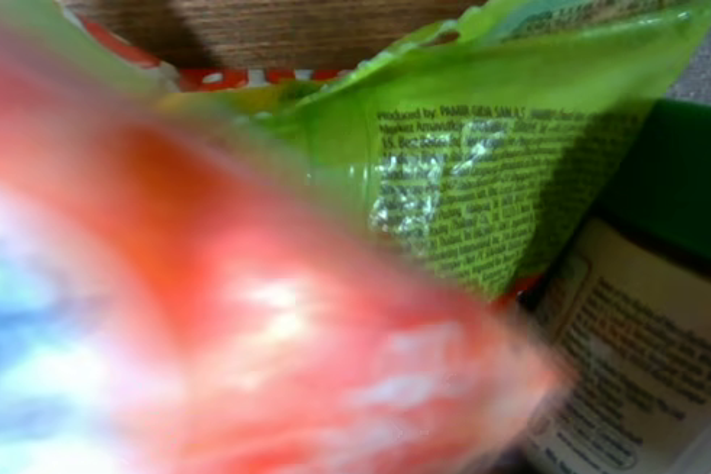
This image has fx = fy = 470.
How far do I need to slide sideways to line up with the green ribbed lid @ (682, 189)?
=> 6.9 centimeters right or so.
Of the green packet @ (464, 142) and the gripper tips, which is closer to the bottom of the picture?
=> The gripper tips are nearer the bottom of the picture than the green packet @ (464, 142).
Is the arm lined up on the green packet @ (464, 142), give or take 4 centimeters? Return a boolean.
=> False
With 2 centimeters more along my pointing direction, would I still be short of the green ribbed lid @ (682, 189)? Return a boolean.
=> False
